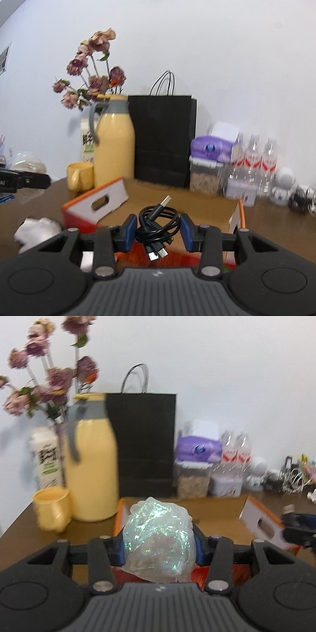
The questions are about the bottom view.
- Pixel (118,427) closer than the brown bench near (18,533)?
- no
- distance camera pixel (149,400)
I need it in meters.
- Close to 0.547 meters.
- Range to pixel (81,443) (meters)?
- Approximately 0.415 meters.
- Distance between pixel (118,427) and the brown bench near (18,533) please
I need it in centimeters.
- About 40.9 centimeters, straight-line.
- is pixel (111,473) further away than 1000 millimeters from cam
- no
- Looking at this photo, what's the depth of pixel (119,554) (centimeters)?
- About 10.2 centimeters from the camera.
